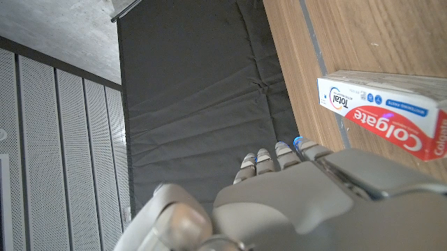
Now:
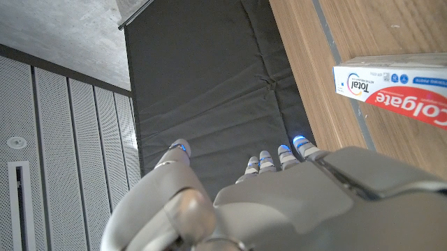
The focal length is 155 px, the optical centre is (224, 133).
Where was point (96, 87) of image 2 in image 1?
[85, 80]
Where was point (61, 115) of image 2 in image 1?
[46, 107]
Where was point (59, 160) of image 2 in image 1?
[42, 154]
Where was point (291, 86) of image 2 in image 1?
[282, 92]
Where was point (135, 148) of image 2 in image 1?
[124, 145]
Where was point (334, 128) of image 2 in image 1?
[319, 137]
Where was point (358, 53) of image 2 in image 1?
[342, 66]
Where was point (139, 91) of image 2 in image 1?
[129, 87]
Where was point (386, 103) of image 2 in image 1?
[363, 121]
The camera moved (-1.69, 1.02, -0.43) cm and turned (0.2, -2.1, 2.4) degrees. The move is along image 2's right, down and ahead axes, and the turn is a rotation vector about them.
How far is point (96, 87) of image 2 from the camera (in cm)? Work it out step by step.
In image 1: (85, 80)
Lens distortion: small
Corrected for the turn = (85, 80) rotated by (-0.2, 2.1, -2.4) degrees = (93, 88)
Shift in x = 93 − 96 = -3 px, too small to triangulate
Depth ≈ 146.9 cm
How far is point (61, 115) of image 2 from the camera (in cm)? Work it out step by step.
In image 1: (46, 107)
Lens distortion: small
Corrected for the turn = (46, 107) rotated by (-0.2, 2.1, -2.4) degrees = (58, 116)
Shift in x = 58 − 61 = -3 px, too small to triangulate
Depth ≈ 115.7 cm
